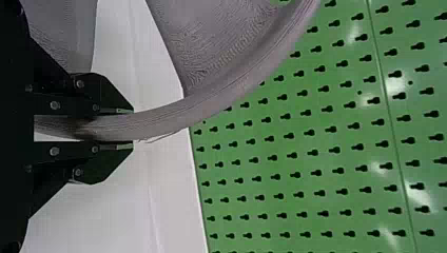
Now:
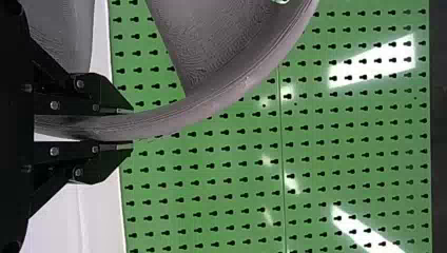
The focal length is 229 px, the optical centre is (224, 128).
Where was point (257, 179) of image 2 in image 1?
[363, 191]
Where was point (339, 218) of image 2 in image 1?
out of view
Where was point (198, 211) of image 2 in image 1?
[287, 231]
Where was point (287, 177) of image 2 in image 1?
[411, 188]
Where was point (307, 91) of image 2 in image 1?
[428, 60]
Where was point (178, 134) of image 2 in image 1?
[253, 140]
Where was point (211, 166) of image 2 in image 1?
[297, 175]
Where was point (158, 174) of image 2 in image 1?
[237, 187]
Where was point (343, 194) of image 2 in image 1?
out of view
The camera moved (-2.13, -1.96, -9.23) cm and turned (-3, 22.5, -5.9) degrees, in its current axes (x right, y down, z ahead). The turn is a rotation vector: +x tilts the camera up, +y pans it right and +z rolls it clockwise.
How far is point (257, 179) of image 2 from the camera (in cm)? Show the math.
Same point in image 1: (363, 191)
Lens distortion: small
Without the rotation = (363, 191) rotated by (3, -22.5, 5.9) degrees = (253, 179)
Disparity in x = 253 - 257 = -4 px, too small to triangulate
Estimated depth ~ 67.3 cm
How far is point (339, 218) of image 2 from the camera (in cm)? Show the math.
Same point in image 1: out of view, so can't triangulate
Estimated depth ~ 67.3 cm
